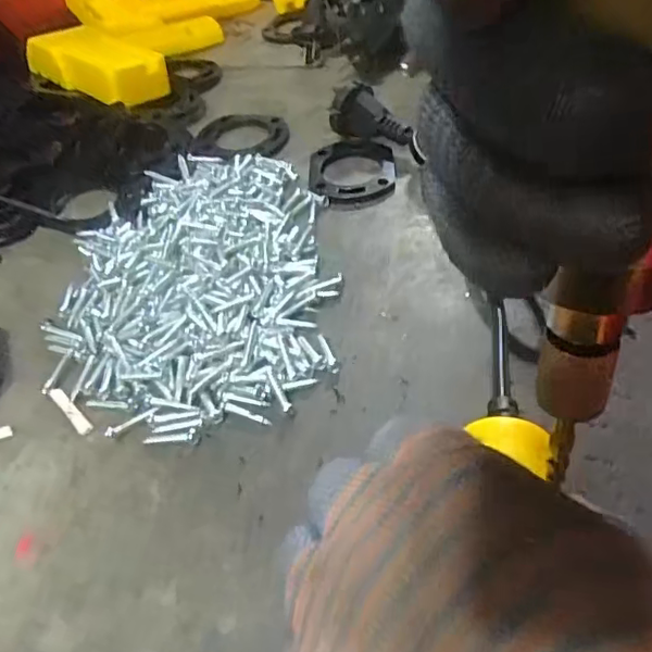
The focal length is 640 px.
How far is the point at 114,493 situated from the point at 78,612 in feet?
0.137

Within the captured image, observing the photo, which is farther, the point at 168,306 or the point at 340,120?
the point at 340,120

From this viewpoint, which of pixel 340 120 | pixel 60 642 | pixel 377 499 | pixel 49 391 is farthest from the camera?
pixel 340 120

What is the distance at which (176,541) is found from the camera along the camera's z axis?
225 mm

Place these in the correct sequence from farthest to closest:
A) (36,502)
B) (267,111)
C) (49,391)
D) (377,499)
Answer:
(267,111) > (49,391) > (36,502) > (377,499)

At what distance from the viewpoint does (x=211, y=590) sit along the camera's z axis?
213mm

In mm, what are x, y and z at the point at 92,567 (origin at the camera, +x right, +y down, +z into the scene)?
(-80, 83, 224)

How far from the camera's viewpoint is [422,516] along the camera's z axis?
0.127m

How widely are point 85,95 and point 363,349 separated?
0.934 ft

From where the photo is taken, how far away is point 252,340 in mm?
276

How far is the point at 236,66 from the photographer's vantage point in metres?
0.480

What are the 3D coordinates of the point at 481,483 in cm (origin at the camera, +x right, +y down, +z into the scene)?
(3.1, 3.1, 12.6)

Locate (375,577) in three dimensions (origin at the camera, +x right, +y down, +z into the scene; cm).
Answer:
(1.0, 4.9, 12.7)

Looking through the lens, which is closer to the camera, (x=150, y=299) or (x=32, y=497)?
(x=32, y=497)

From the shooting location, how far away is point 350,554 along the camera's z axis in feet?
0.442

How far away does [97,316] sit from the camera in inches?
11.83

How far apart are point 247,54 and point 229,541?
397 mm

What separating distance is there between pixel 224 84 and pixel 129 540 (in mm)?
337

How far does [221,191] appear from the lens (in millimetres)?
346

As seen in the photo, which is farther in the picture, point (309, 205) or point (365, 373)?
point (309, 205)

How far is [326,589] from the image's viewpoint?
13.5 cm

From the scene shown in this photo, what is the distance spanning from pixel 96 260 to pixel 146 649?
0.192m

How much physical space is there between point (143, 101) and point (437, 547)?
37.7 cm
